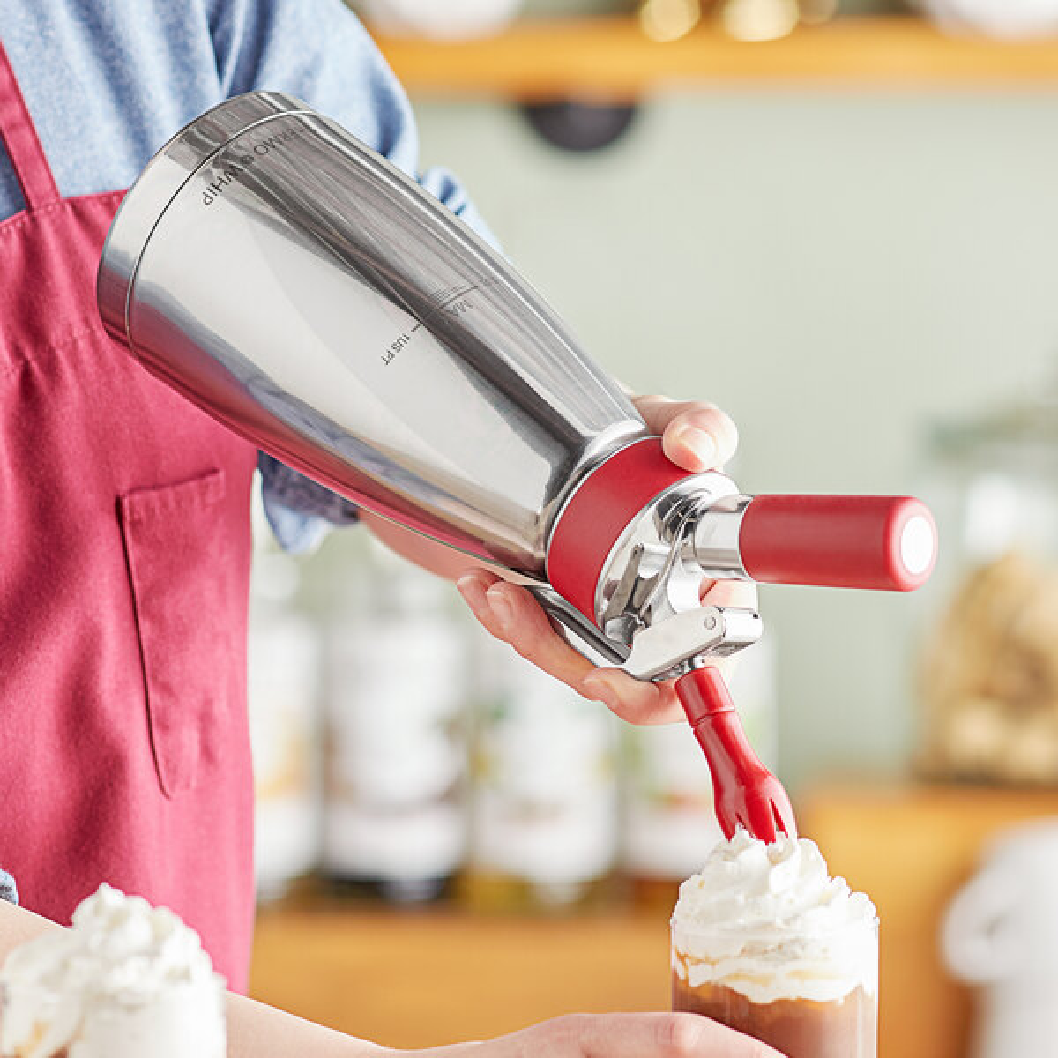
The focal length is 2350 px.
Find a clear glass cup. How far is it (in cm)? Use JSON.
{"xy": [783, 986], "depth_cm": 78.3}
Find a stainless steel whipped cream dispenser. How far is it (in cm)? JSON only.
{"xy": [452, 388], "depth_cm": 82.8}
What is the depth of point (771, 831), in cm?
80.7
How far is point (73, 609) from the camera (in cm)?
97.3
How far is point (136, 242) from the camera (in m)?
0.864
